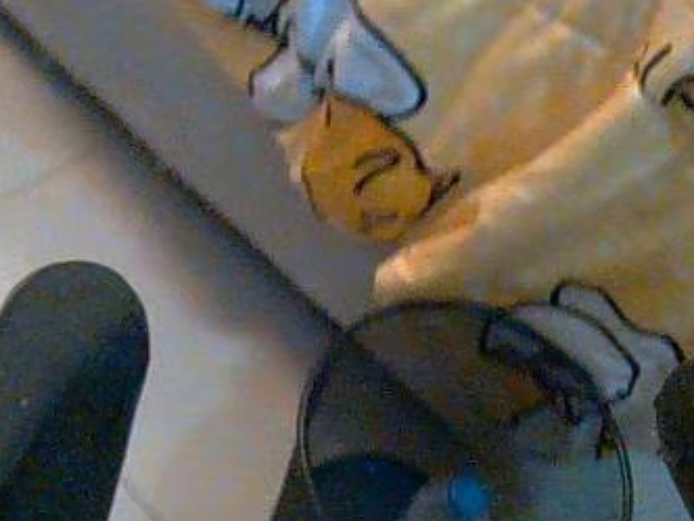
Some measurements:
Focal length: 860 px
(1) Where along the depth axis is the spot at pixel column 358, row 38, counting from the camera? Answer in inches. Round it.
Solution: 23 inches
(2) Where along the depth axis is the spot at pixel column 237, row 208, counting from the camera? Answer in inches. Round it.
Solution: 35 inches
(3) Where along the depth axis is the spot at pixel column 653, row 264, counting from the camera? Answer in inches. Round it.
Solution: 22 inches
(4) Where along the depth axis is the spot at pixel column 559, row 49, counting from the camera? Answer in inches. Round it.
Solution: 20 inches
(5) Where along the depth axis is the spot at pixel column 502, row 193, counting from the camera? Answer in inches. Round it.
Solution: 22 inches
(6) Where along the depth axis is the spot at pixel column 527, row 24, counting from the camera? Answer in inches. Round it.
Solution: 21 inches
